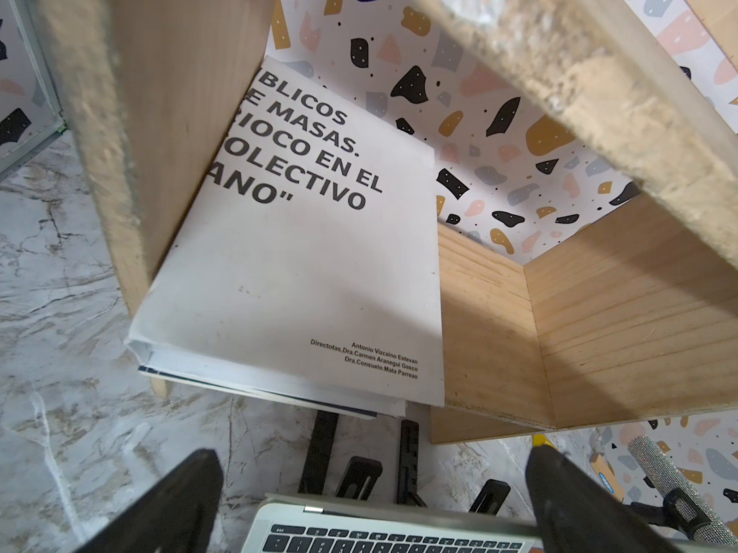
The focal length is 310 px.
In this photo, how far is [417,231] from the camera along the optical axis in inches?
8.97

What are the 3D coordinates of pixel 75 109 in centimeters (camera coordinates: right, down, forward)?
(-7.2, -3.8, 8.0)

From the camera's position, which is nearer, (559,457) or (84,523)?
(559,457)

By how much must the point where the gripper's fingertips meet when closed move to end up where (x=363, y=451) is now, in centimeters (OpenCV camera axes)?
(-0.9, 17.1, 32.4)

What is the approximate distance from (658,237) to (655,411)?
14.4 centimetres

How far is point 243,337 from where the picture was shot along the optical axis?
0.141 meters

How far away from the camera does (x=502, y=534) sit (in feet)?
0.999

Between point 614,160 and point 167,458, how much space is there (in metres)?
0.430

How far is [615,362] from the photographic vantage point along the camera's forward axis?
28.0 cm

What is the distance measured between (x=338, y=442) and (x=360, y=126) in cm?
35.5

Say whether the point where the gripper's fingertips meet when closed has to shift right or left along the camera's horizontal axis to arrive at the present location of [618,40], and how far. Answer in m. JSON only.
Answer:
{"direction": "right", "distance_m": 0.044}

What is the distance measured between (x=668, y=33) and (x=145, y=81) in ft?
1.409

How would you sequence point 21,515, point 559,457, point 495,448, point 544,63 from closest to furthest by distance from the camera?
point 544,63, point 559,457, point 21,515, point 495,448

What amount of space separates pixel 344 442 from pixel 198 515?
1.191ft

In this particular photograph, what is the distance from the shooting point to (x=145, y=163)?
10.1cm

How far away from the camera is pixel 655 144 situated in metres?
0.070

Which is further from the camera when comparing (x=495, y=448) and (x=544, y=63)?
(x=495, y=448)

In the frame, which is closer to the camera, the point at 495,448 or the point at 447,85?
the point at 447,85

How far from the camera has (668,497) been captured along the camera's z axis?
39.7 centimetres

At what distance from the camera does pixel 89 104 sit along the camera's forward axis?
79mm

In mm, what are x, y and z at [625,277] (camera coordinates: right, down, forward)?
(248, 1, 294)

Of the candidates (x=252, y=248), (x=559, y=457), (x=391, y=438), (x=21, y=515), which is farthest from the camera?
(x=391, y=438)

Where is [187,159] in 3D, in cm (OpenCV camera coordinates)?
(-7.9, -4.7, 13.9)

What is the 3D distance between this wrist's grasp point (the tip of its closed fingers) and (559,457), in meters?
0.051

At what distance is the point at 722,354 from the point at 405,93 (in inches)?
14.58

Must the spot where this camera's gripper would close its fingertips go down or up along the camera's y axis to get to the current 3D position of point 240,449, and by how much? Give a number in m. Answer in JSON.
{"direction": "down", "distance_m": 0.137}

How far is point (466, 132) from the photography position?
1.309 ft
